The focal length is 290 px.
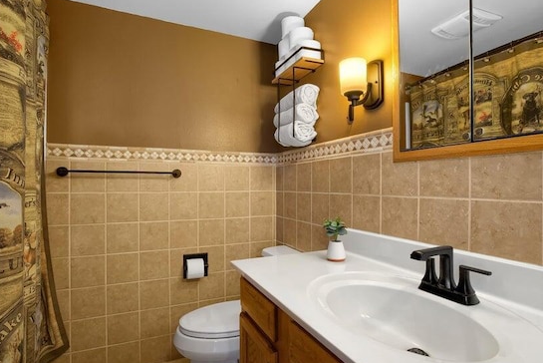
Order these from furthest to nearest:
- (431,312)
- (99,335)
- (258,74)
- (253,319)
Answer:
1. (258,74)
2. (99,335)
3. (253,319)
4. (431,312)

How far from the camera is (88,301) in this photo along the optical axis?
5.33ft

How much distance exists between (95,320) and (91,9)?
181 centimetres

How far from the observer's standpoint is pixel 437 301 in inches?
30.7

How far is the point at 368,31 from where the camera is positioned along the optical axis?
129 centimetres

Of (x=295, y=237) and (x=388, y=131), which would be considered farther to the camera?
(x=295, y=237)

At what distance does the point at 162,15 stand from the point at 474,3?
5.44 feet

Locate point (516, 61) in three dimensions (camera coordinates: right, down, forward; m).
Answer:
(0.64, -0.31, 0.75)

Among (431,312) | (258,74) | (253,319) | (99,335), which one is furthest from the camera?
(258,74)

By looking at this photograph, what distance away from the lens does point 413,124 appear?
1.05 meters

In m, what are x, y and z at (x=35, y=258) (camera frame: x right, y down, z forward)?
(-0.95, 0.31, 1.14)

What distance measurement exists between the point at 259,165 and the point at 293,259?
964 mm

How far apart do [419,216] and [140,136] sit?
1578 millimetres

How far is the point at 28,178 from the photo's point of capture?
3.60ft

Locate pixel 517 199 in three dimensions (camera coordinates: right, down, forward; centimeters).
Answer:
(65, 5, 75)

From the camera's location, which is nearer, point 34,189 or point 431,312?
point 431,312

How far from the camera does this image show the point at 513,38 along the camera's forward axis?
75 cm

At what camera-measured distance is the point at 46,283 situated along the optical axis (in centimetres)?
147

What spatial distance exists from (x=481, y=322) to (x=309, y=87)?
1.31m

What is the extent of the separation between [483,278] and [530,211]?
0.72 feet

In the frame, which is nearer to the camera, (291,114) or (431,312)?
(431,312)

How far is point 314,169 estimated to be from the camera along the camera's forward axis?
5.36 feet

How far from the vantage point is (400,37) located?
1115mm
